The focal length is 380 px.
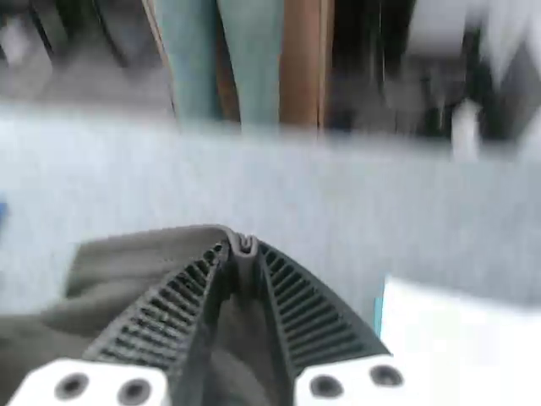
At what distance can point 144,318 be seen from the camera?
0.09 meters

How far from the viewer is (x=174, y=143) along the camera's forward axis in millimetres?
527

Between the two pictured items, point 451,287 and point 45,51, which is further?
point 45,51

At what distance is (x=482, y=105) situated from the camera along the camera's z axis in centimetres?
150.1

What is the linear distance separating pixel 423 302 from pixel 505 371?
0.249ft

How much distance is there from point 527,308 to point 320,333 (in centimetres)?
35.5

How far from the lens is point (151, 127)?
55.0 cm

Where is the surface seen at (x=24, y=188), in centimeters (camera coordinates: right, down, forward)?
(-31.6, -1.4, 50.4)

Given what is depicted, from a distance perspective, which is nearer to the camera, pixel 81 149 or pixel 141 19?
pixel 81 149

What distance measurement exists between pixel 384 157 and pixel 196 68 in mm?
713

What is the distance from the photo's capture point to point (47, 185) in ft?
1.65

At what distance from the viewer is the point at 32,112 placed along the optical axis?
0.59m

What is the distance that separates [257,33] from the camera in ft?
3.11

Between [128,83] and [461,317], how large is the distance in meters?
1.83

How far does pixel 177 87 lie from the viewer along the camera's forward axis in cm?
108.3

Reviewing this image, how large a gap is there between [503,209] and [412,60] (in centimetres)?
155.7

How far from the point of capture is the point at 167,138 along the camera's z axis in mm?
534

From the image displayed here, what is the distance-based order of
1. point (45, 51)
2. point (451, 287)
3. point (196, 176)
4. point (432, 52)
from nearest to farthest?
point (451, 287) < point (196, 176) < point (432, 52) < point (45, 51)

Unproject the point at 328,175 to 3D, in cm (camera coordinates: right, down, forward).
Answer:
(7.6, -2.9, 46.9)

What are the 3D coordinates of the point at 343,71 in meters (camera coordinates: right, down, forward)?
(0.357, -0.590, 1.783)

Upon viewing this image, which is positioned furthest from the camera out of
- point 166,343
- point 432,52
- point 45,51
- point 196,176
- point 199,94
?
point 45,51

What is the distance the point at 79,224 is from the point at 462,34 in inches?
68.68

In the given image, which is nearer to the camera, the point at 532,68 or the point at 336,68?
the point at 532,68
